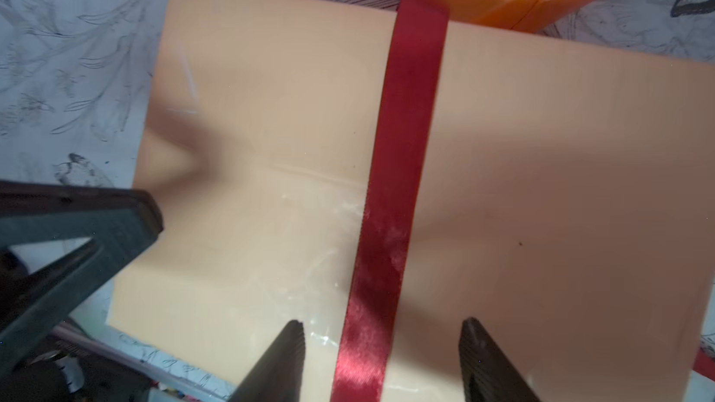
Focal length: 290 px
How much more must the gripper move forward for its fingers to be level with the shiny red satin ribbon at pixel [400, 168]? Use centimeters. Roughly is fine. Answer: 4
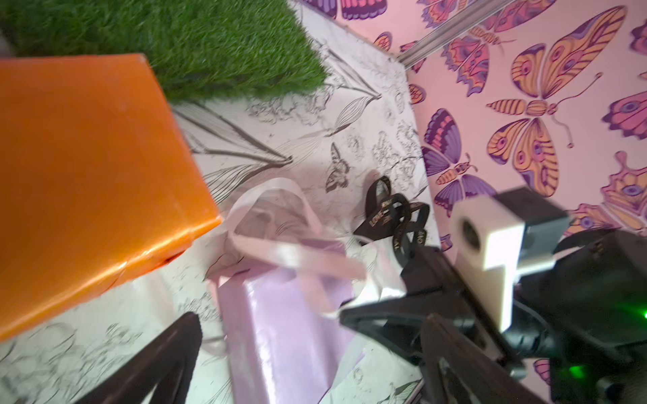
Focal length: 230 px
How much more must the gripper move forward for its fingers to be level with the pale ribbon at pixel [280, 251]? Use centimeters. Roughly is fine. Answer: 10
